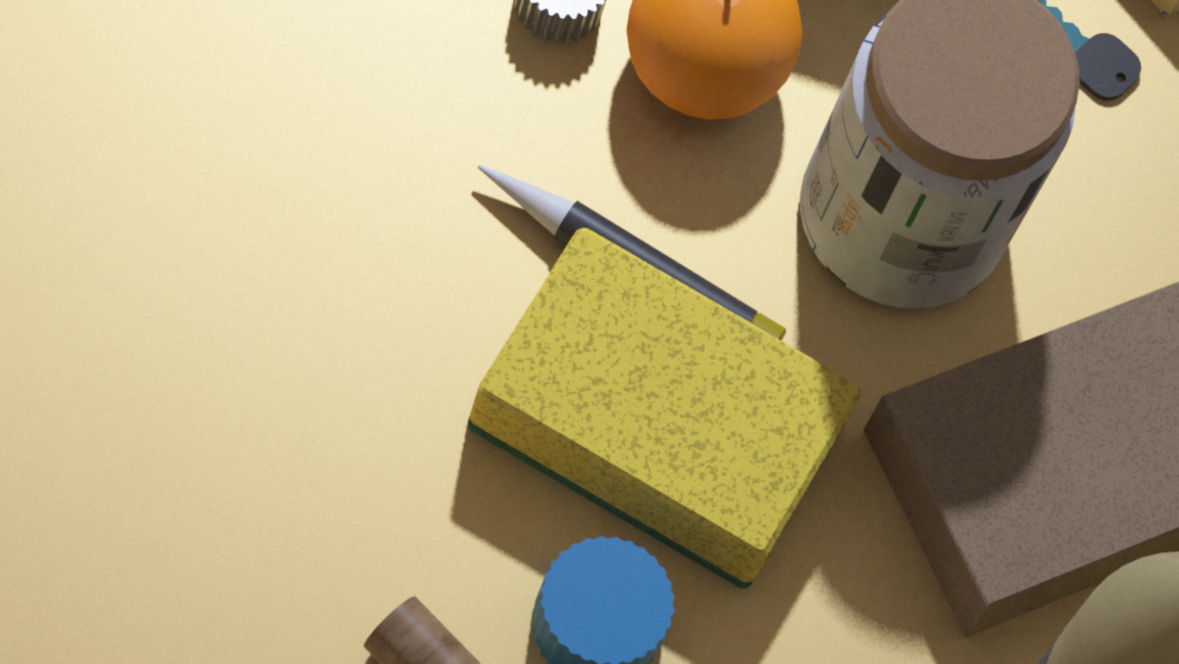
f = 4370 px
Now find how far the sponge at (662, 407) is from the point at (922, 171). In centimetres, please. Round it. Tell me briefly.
Best guess: 12 cm.
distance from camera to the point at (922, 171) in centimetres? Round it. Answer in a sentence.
I'd say 147 cm.
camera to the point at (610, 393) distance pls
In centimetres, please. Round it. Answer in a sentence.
The point at (610, 393) sits about 150 cm away.
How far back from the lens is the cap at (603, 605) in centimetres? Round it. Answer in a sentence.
The cap at (603, 605) sits about 149 cm away.
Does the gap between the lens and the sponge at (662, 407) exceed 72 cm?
yep
